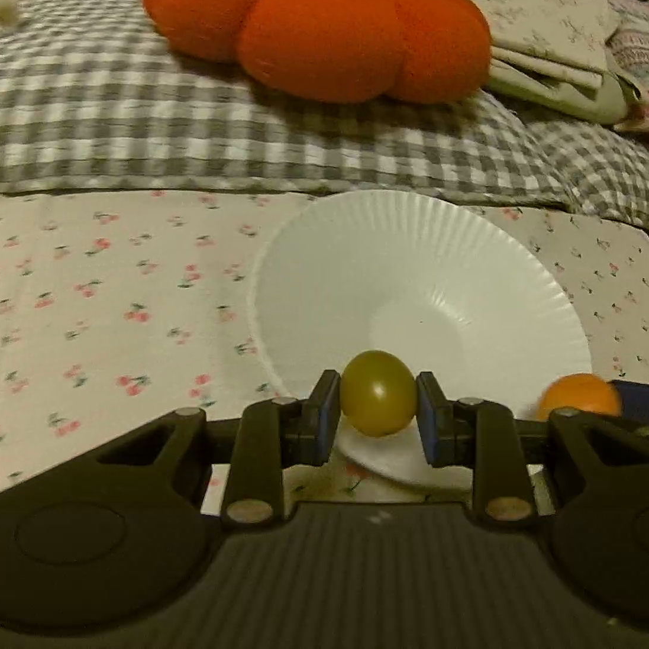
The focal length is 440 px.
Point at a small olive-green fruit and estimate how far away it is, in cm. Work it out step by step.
Position in the image: (377, 392)
Endpoints: (378, 351), (378, 438)
Size in the image = 438 - 351 = 87 px
Real size ~ 3.0 cm
Distance from the camera = focal length * real size / size in the image = 440 * 3.0 / 87 = 15.2 cm
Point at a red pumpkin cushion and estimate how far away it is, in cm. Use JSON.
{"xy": [320, 22], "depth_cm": 28.4}
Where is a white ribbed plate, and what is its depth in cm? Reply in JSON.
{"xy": [415, 259], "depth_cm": 31.2}
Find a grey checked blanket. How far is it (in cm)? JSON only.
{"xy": [89, 117], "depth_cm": 27.0}
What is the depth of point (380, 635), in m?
0.037
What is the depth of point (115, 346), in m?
0.217
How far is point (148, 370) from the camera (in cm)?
21.6
